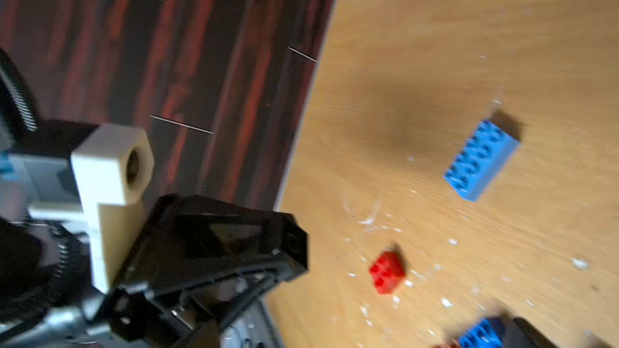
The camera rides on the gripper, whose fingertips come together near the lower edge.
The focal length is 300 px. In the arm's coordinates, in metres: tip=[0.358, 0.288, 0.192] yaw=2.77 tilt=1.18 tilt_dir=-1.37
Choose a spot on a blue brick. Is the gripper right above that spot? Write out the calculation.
Blue brick: pixel (486, 152)
Where the gripper would land: (580, 326)
Gap right in the picture ≈ -0.027 m
Gap up in the picture ≈ 0.121 m
Picture right, in the arm's axes = (cos(yaw), sin(yaw)) = (cos(2.77), sin(2.77)) = (-0.932, 0.363)
Picture up, in the arm's axes = (-sin(yaw), cos(yaw)) = (-0.363, -0.932)
Move = gap right × picture right + gap up × picture up = -0.027 × (-0.932, 0.363) + 0.121 × (-0.363, -0.932) = (-0.019, -0.123) m
New position = tip + move = (0.358, 0.288) + (-0.019, -0.123) = (0.339, 0.165) m
Length of the move = √((-0.019)² + (-0.123)²) = 0.124 m
Lined up (within 0.02 m)? 0.124 ≥ 0.02, so no
